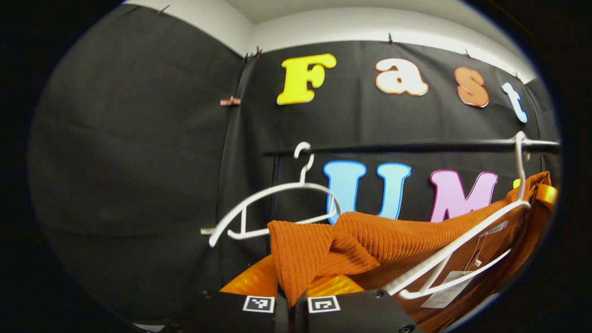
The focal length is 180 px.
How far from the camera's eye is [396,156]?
544 millimetres

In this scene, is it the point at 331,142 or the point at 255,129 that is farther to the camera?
the point at 255,129

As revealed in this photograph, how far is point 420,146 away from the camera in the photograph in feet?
0.623

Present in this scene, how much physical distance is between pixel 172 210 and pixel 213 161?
0.321 meters

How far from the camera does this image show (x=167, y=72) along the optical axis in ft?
1.636

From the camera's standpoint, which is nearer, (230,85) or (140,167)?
(140,167)

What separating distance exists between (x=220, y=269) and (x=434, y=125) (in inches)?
46.23

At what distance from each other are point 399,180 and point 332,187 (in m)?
0.235

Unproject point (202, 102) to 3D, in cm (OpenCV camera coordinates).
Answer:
(-43.0, -33.6, 69.3)

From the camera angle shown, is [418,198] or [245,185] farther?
[245,185]

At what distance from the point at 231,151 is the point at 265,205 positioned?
0.333m

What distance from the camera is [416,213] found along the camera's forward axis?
47.3 cm

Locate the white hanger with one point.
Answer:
[441, 257]

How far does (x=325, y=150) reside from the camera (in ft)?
1.051

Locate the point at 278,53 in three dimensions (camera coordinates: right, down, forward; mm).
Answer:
(-98, -739, 831)

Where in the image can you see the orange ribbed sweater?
(359, 242)

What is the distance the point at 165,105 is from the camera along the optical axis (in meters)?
0.522

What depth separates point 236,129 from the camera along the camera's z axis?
827 millimetres

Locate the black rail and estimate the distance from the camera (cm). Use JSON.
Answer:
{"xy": [415, 146], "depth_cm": 19.4}

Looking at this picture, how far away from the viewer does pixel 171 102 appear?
0.546 meters
